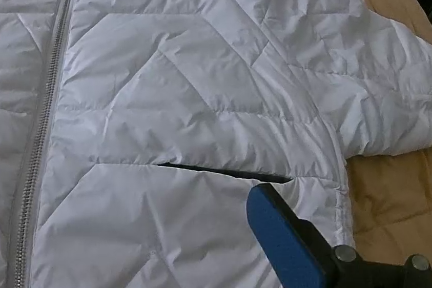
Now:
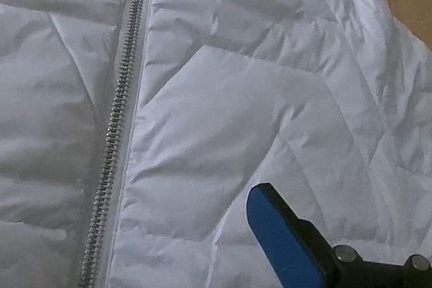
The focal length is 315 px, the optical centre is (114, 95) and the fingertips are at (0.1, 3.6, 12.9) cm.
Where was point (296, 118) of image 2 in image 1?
[172, 39]
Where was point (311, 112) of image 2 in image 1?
[187, 35]
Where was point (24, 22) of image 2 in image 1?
[2, 19]
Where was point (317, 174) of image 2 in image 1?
[190, 68]
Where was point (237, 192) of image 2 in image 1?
[124, 83]
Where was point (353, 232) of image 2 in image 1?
[234, 106]
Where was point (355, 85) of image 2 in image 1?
[231, 14]
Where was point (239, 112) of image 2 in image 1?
[123, 39]
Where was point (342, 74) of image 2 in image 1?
[218, 10]
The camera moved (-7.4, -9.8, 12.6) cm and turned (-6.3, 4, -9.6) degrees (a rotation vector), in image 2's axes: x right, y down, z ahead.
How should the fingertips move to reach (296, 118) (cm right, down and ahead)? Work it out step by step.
Same point in image 1: (172, 39)
Lens distortion: too large to triangulate
Depth by eye ≈ 18.6 cm
Right of the camera ≈ 12.3 cm
Down from the camera ≈ 1.6 cm
From the fingertips = (right, down, depth) − fingertips = (12.3, 1.6, 18.6) − (0.1, 3.6, 12.9) = (12.2, -2.0, 5.7) cm
Would closing now pinch that exact spot? no
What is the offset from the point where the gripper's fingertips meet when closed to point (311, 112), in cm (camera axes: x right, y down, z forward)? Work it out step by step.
Same point in image 1: (187, 35)
Lens distortion: too large to triangulate
Depth by eye ≈ 19.1 cm
Right of the camera ≈ 14.0 cm
Down from the camera ≈ 1.2 cm
From the fingertips = (right, down, depth) − fingertips = (14.0, 1.2, 19.1) − (0.1, 3.6, 12.9) = (13.9, -2.4, 6.2) cm
Would closing now pinch that exact spot? no
